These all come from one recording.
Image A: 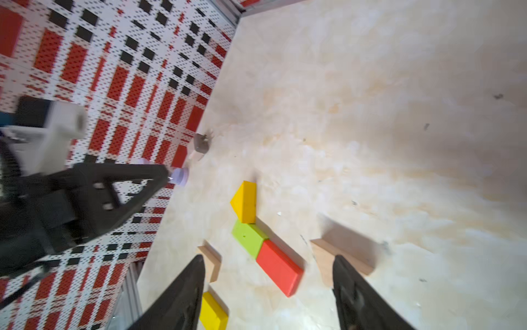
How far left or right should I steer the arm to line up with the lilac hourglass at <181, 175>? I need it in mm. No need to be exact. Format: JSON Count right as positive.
{"right_mm": -201}
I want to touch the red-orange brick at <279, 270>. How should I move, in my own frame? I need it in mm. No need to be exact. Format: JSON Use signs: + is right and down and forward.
{"right_mm": 16, "down_mm": 119, "forward_mm": 82}
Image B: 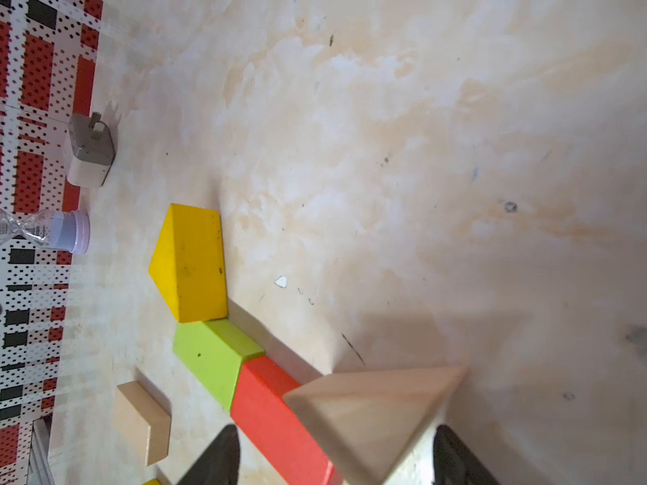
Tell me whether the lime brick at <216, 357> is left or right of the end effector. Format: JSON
{"result": "left"}
